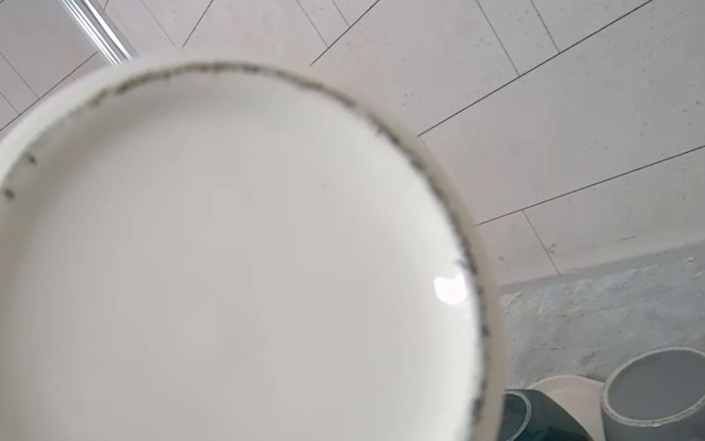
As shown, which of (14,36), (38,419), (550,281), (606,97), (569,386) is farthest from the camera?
(14,36)

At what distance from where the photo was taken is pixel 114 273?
5.6 centimetres

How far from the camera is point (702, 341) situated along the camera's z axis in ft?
1.503

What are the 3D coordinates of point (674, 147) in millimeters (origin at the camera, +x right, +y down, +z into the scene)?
(263, -47, 551)

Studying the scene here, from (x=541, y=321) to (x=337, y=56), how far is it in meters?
0.348

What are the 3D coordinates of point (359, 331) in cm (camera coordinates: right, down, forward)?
(0.0, 1.2, 6.2)

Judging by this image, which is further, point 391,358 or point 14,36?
point 14,36

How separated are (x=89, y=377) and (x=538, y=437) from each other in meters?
0.302

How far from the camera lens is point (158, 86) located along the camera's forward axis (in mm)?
64

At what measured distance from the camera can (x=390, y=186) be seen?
6.7 cm

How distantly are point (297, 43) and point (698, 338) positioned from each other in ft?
1.585

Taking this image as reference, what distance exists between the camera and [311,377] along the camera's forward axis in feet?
0.192

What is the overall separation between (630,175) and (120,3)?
2.229 ft

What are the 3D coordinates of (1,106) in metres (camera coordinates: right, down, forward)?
(-0.496, -0.154, 0.724)

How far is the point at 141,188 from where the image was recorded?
0.195 ft

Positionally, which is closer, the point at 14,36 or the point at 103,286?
the point at 103,286

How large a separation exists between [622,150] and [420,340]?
1.841 ft

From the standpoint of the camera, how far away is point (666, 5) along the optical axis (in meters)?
0.502

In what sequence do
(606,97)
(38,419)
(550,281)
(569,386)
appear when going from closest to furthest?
(38,419)
(569,386)
(606,97)
(550,281)

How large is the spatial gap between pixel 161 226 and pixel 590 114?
1.852 feet

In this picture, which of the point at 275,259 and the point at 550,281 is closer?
the point at 275,259

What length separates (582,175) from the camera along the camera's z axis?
604mm

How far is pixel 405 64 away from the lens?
632 millimetres
